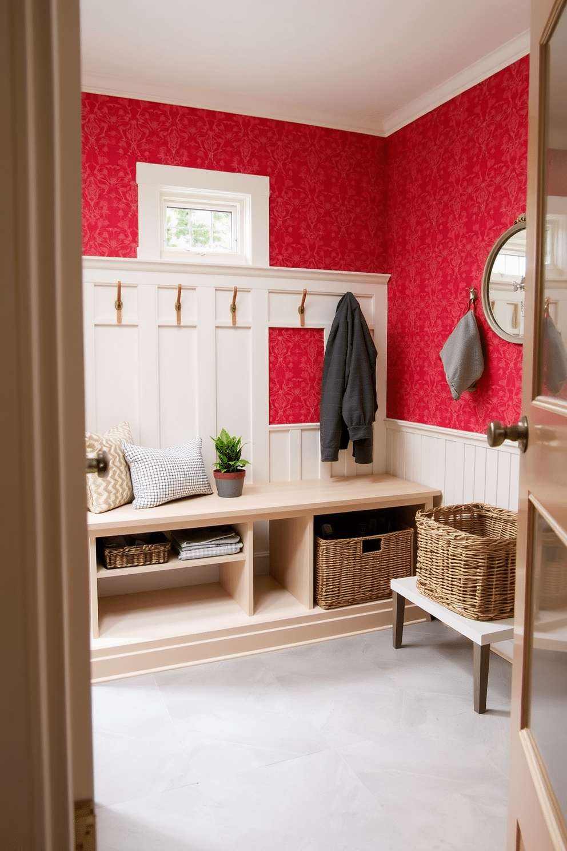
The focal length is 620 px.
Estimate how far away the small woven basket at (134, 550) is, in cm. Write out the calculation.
Opposite edges: (99, 553), (170, 545)
Physical size ≈ 30.3 cm
Size in pixels = √((170 − 99)² + (553 − 545)²) = 71 px
Depth = focal length × physical size ÷ size in pixels = 620 × 30.3 ÷ 71 = 264.6 cm
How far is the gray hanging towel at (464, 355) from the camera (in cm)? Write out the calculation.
Opposite edges: (471, 310), (455, 399)
Physical size ≈ 40.8 cm
Size in pixels = √((471 − 455)² + (399 − 310)²) = 90 px
Depth = focal length × physical size ÷ size in pixels = 620 × 40.8 ÷ 90 = 281.1 cm
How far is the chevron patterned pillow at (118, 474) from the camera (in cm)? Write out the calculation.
Opposite edges: (110, 429), (111, 509)
Physical size ≈ 34.7 cm
Size in pixels = √((111 − 110)² + (509 − 429)²) = 80 px
Depth = focal length × physical size ÷ size in pixels = 620 × 34.7 ÷ 80 = 268.9 cm
